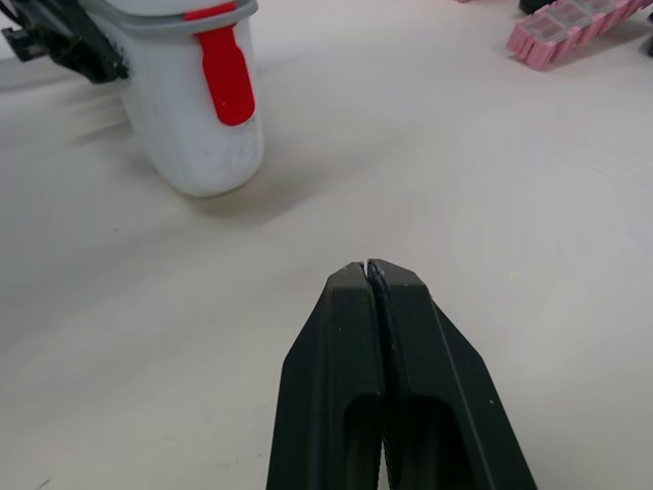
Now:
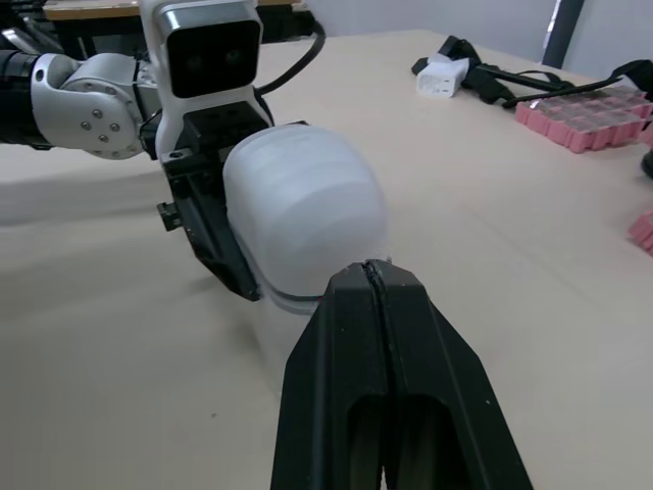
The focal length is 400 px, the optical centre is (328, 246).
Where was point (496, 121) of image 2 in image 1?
out of view
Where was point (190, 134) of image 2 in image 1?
out of view
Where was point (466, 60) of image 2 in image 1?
out of view
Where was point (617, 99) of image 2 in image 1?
out of view
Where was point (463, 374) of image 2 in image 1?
on the gripper
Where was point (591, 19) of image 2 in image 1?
out of view
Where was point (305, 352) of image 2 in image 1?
on the gripper
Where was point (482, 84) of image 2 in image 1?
out of view
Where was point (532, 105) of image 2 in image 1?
out of view
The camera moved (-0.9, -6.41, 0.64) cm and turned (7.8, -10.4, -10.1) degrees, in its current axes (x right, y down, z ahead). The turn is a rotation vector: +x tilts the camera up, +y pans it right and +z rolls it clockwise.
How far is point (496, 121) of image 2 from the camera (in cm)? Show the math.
Same point in image 1: out of view, so can't triangulate
Depth ≈ 43.7 cm
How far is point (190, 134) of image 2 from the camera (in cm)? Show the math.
Same point in image 1: out of view, so can't triangulate
Depth ≈ 18.9 cm
